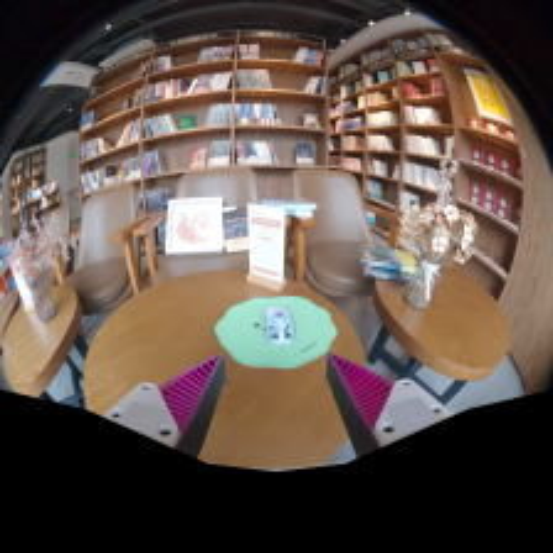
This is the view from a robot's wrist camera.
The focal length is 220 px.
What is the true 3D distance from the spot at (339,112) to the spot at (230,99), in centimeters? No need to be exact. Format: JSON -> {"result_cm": 247}
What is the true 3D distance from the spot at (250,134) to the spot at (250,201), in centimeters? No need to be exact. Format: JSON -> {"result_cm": 124}
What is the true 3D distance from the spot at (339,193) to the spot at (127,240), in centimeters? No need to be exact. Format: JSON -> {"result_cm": 116}
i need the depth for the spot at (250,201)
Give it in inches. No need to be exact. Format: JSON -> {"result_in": 43}
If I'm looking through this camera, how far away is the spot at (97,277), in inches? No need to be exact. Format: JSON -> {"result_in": 31}
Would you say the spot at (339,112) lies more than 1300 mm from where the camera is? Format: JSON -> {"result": true}
